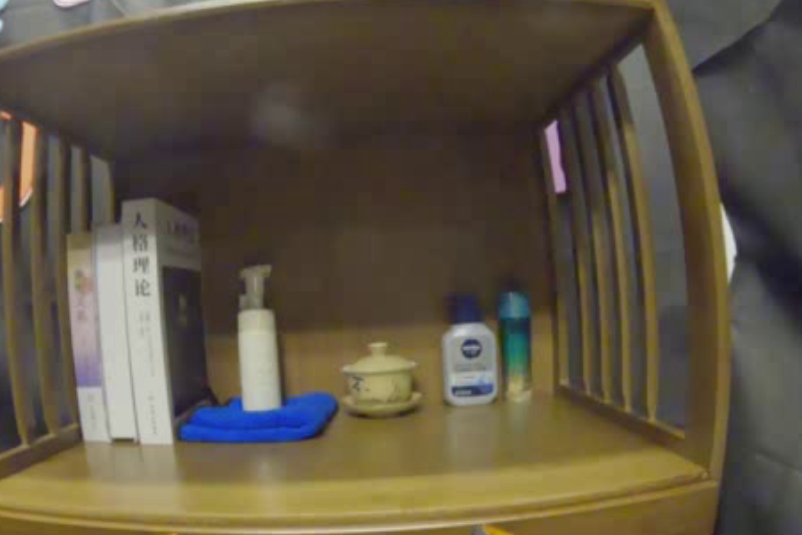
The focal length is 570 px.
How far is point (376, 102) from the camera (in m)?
0.551
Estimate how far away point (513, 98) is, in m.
0.538
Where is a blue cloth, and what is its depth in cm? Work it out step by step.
Pixel: (223, 423)
Opposite edges: (181, 428), (335, 413)
Apparent span = sqrt((335 - 181)^2 + (428 - 413)^2) = 155 px
Physical span ≈ 15.6 cm
Depth = focal length * physical span / apparent span = 570 * 15.6 / 155 = 57.4 cm
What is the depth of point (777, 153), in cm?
69.8
